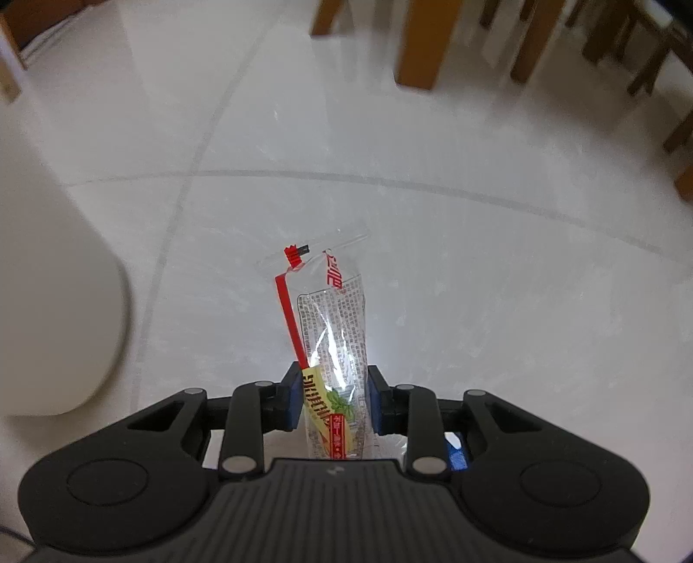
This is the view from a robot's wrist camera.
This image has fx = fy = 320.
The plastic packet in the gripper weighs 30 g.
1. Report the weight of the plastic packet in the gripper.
30 g
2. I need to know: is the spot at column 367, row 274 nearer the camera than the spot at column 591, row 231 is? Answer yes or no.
Yes.
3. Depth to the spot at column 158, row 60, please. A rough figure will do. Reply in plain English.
About 45 centimeters.
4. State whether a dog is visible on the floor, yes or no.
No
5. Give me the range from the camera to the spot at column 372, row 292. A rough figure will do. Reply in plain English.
It's 31 centimeters away.
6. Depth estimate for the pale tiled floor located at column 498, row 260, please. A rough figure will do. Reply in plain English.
33 centimeters, roughly.
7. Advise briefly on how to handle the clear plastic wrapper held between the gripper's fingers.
Grip gently to avoid tearing it
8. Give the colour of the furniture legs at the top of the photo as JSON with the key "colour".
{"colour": "brown"}
